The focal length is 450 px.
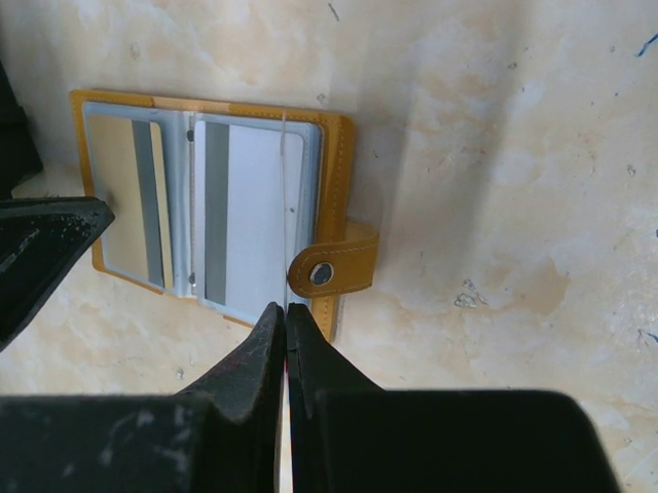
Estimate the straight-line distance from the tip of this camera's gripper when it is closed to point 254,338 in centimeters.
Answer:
4.1

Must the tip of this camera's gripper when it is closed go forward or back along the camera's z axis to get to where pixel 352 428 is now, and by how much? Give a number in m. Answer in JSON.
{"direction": "back", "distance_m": 0.116}

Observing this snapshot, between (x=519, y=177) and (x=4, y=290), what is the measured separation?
0.218 metres

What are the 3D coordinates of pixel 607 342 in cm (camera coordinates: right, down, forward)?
(9.5, 3.3, 15.6)

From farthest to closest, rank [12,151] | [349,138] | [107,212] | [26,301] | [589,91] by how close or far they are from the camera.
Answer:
[12,151]
[107,212]
[26,301]
[349,138]
[589,91]

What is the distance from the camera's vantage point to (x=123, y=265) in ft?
0.785

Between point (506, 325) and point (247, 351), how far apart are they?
11.0 centimetres

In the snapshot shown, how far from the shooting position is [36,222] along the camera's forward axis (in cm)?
19.4

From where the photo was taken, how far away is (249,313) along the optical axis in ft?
0.674

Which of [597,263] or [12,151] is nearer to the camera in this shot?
[597,263]

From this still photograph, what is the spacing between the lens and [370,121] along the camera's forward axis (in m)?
0.171

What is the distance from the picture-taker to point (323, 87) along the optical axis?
17.5cm

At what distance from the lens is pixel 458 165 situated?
0.531ft

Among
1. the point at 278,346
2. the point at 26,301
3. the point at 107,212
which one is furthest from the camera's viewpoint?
the point at 107,212

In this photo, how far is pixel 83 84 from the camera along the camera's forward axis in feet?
0.753

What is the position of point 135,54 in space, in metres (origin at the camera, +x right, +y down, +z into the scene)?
(-0.094, -0.093, 0.210)

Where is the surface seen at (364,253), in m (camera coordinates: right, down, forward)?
(0.013, 0.003, 0.169)

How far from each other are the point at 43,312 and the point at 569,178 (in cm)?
33.0

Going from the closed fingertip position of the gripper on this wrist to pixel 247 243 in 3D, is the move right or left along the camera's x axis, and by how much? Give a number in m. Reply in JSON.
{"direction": "left", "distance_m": 0.023}

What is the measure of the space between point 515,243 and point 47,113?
257mm

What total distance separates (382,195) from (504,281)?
0.055 metres

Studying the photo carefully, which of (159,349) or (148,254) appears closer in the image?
(148,254)

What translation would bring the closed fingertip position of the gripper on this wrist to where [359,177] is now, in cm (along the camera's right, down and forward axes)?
(2.5, -4.9, 3.0)

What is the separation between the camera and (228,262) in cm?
20.3

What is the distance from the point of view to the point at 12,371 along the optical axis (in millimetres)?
348

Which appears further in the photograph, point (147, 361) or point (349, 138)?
point (147, 361)
